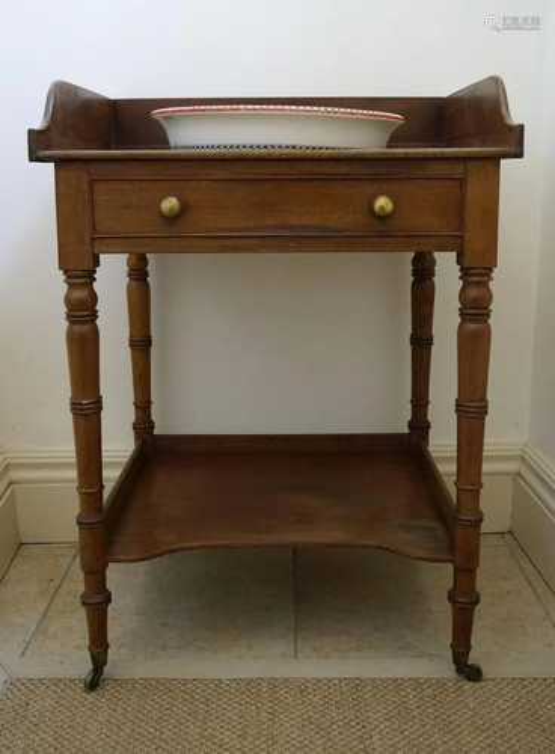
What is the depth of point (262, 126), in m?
0.974
